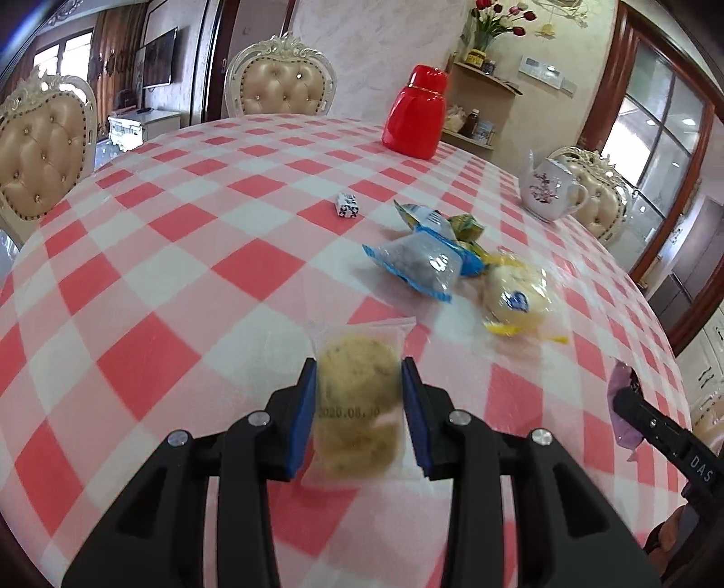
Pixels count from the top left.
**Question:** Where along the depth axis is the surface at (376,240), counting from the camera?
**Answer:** I'd say 0.271 m.

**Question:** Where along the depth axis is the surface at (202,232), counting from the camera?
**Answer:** I'd say 0.218 m.

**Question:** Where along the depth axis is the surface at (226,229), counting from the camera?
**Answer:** I'd say 0.228 m.

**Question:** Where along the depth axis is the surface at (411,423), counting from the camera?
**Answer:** I'd say 0.093 m.

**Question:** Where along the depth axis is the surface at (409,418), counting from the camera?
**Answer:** I'd say 0.096 m.

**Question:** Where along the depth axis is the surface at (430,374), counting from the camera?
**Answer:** I'd say 0.172 m.

